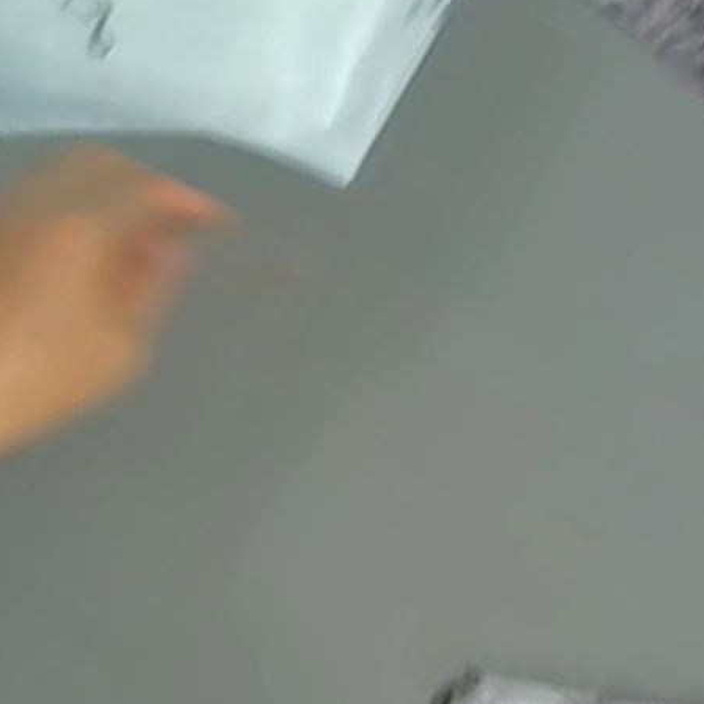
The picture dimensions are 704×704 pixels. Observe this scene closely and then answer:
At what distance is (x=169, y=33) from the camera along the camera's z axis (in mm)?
550

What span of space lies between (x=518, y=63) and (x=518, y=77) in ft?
0.033

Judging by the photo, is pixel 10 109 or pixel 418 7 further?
pixel 418 7

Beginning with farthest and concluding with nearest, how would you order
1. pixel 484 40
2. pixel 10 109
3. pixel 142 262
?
pixel 484 40 → pixel 10 109 → pixel 142 262

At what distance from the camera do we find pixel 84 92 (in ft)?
1.756

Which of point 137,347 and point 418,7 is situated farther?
point 418,7

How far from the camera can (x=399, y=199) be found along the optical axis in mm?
527

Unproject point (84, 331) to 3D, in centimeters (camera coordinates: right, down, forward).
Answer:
(-10.1, -0.8, 39.0)

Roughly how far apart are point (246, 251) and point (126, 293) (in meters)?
0.100

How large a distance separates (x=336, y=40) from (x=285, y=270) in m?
0.155

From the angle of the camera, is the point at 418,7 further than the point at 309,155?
Yes

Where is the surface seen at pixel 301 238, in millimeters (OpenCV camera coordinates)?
(-24, -55, 504)

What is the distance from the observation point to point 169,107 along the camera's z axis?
21.17 inches

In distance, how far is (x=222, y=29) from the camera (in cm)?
55.7

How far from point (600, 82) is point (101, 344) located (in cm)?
32.3

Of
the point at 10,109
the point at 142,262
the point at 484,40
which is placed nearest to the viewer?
the point at 142,262

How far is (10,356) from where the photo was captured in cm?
37.6

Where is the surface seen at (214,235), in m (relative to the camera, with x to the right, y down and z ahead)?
(-0.056, -0.048, 0.427)

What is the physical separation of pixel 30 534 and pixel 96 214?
13.6cm

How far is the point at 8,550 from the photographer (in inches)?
16.72

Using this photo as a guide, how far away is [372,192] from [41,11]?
8.29 inches

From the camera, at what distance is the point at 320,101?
1.809 feet

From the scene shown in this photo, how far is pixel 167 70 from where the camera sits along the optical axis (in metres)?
0.544
